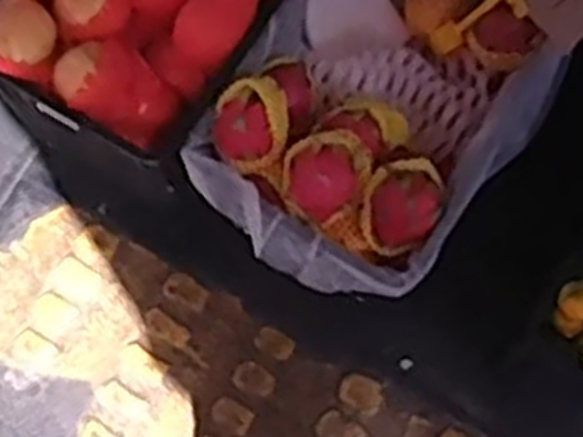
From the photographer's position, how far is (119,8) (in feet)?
4.594

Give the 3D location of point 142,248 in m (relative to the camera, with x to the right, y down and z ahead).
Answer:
(-0.217, 0.044, 1.570)

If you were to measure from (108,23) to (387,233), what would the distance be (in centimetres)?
45.0

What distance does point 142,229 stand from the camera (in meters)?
1.615

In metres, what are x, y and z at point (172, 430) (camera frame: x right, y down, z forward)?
(-0.166, 0.296, 1.511)

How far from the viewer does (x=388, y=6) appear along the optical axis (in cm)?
152.5

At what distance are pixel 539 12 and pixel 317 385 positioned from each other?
581 millimetres

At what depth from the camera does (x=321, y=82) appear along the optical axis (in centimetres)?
145.6

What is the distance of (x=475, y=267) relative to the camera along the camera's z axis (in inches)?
59.38

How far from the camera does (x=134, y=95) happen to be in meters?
1.370

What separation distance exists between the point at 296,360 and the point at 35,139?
51.2 cm

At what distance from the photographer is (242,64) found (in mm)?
1395

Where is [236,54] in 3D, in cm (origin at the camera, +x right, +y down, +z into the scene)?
(-7.2, -21.4, 141.2)

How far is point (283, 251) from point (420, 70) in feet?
1.070

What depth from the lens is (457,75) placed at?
1.499 metres

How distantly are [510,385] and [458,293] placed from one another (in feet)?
0.506

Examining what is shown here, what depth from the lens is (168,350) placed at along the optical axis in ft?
5.044
